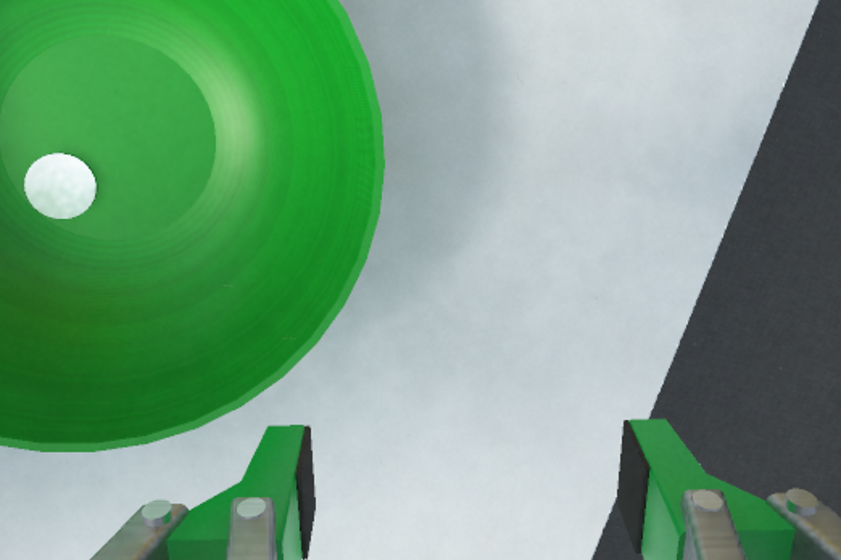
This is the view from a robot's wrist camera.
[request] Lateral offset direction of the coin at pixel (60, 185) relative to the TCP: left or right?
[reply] left
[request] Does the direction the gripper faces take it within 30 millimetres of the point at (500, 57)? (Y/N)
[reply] N
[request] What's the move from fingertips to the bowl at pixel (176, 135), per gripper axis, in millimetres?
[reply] left by 100 millimetres, up by 25 millimetres and forward by 165 millimetres
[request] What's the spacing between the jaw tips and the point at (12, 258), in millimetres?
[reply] 213 millimetres
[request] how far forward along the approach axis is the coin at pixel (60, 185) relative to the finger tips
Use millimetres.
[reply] 153 millimetres
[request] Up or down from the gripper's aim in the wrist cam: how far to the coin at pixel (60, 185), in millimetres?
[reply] up by 9 millimetres
